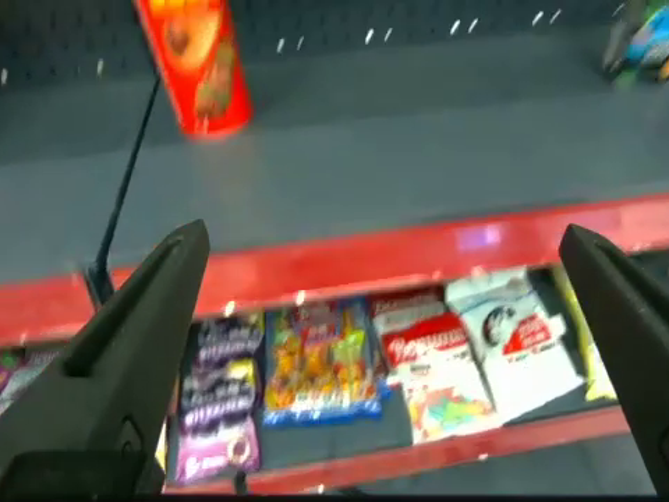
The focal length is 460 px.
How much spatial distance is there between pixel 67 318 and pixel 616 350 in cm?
32.4

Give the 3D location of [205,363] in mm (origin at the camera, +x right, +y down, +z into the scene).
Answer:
(-191, 168, 686)

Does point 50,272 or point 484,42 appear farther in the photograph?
point 484,42

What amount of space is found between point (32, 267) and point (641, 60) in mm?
515

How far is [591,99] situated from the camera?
1.325ft

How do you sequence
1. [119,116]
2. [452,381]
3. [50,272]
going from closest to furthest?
1. [50,272]
2. [119,116]
3. [452,381]

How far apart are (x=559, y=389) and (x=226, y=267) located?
0.534 m

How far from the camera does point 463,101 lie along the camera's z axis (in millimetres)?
418

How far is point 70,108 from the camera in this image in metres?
0.465

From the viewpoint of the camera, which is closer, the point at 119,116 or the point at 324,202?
the point at 324,202

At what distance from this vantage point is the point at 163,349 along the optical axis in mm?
97

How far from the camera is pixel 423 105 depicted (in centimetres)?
41.6

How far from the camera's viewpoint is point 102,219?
331 mm

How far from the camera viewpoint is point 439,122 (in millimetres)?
393

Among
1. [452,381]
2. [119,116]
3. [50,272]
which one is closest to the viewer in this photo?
[50,272]

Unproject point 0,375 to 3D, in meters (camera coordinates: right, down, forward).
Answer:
(-0.504, 0.189, 0.707)

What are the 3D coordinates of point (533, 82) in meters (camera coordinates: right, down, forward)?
(0.192, -0.162, 0.432)

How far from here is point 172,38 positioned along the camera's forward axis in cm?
34.9

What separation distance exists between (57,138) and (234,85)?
17.6 centimetres

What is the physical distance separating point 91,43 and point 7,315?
12.16 inches

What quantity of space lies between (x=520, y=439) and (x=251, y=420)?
1.210 ft

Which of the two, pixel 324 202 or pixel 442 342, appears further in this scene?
pixel 442 342

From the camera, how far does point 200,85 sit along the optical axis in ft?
1.221
